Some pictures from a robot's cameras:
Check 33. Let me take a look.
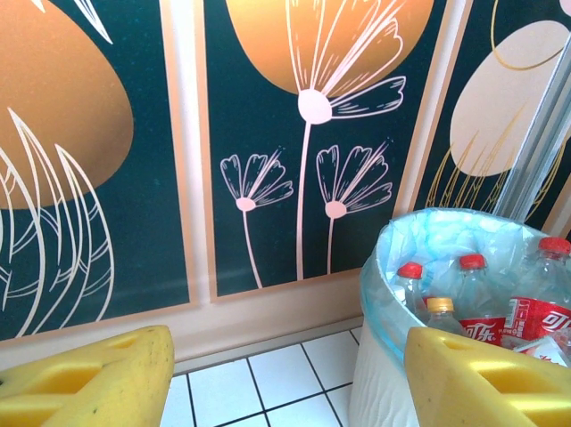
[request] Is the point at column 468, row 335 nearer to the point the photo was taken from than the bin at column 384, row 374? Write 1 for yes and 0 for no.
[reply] 0
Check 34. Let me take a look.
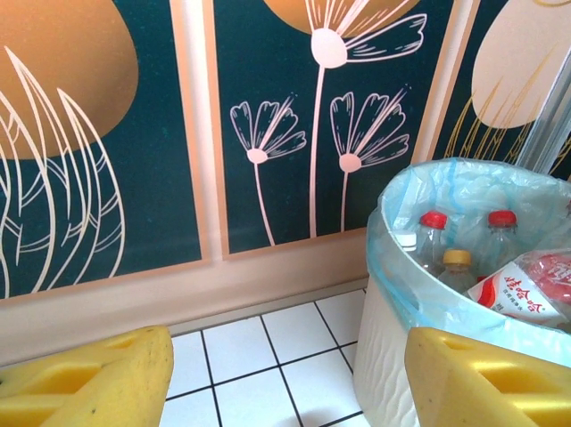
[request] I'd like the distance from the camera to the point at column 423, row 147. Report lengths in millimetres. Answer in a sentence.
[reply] I'd estimate 570 millimeters.
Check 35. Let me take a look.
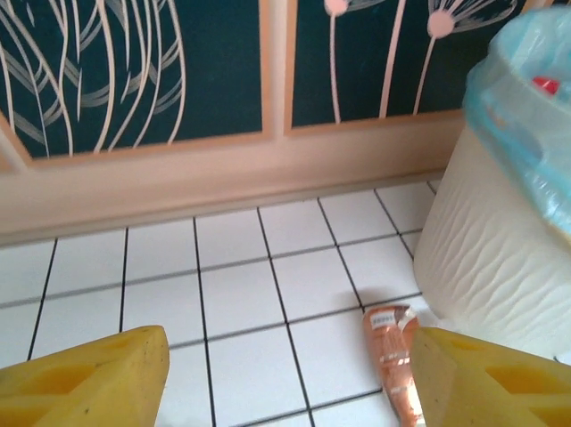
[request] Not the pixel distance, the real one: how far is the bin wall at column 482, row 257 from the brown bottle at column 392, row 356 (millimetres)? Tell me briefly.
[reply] About 133 millimeters apart.
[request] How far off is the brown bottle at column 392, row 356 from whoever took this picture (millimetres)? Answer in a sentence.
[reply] Its depth is about 360 millimeters.
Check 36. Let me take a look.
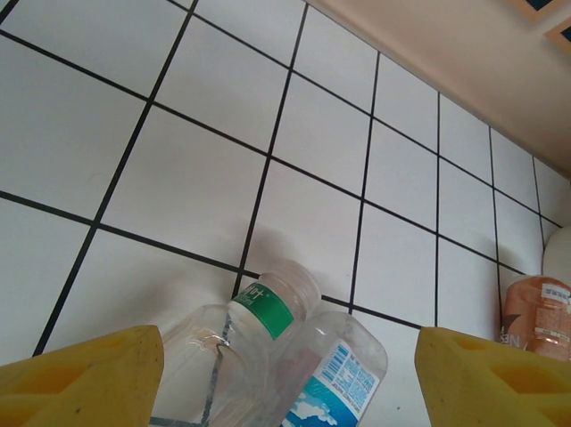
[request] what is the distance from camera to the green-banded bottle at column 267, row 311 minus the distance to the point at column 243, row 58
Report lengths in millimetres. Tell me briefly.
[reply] -109 millimeters, approximately.
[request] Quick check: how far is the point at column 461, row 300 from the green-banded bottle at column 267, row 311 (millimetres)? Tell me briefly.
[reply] About 246 millimeters apart.
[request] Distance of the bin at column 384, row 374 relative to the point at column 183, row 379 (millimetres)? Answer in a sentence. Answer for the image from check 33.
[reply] That's roughly 343 millimeters.
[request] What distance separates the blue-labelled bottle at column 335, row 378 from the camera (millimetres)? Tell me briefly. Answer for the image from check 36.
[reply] 202 millimeters from the camera.
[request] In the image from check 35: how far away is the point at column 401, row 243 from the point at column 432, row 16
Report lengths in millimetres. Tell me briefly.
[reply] ~305 millimeters
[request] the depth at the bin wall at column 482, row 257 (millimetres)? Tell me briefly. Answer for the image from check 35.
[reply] 338 millimeters, roughly.
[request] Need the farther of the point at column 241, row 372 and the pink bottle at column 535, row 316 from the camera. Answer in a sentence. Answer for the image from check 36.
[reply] The pink bottle at column 535, row 316 is further away.
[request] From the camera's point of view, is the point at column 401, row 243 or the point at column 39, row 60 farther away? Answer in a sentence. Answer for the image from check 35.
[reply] I think the point at column 401, row 243.
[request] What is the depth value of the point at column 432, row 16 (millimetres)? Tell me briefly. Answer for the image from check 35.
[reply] 440 millimeters or so.
